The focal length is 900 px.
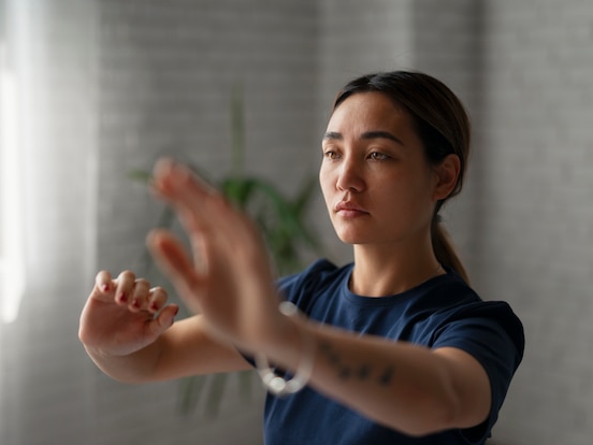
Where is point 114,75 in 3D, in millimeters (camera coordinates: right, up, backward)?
(-690, 556, -3416)

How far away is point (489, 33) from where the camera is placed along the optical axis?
408 cm

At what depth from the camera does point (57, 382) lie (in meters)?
3.28

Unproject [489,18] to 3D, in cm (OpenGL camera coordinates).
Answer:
(88, 93, -407)

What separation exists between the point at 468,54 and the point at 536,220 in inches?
32.4

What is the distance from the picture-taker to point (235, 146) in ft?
12.5

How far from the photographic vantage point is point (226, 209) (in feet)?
3.40

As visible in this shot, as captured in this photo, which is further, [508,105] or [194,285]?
[508,105]

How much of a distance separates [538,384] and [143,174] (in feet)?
6.75

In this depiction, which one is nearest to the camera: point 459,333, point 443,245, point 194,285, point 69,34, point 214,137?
point 194,285

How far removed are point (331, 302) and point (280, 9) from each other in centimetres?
244

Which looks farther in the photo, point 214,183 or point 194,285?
point 214,183

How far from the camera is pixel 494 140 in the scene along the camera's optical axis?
4.11 metres

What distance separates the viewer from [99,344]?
1736mm

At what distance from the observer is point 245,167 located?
394 centimetres

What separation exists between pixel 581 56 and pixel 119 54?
6.24 feet

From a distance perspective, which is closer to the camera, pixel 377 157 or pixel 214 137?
pixel 377 157

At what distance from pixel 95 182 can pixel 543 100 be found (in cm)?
194

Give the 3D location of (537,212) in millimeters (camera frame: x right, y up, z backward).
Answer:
(1073, 45, -3985)

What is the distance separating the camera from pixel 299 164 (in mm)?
4223

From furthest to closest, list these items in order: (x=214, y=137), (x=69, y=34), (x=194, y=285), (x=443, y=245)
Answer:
1. (x=214, y=137)
2. (x=69, y=34)
3. (x=443, y=245)
4. (x=194, y=285)

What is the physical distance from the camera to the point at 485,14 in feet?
13.4

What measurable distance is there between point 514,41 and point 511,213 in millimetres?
770
